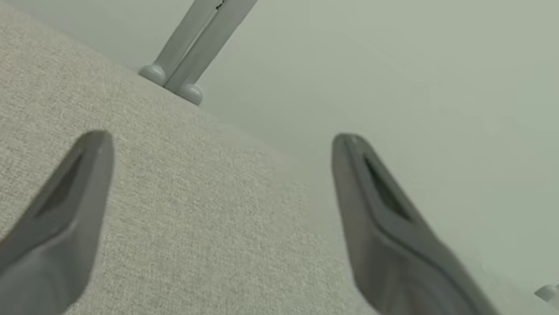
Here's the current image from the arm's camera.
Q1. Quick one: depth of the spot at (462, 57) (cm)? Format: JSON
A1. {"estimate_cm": 87}

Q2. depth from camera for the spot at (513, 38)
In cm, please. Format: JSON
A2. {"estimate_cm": 86}

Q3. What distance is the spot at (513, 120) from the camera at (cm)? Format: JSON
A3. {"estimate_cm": 96}

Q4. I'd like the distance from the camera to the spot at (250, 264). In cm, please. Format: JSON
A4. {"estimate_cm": 35}

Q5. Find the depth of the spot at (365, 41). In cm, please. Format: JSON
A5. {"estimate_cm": 82}

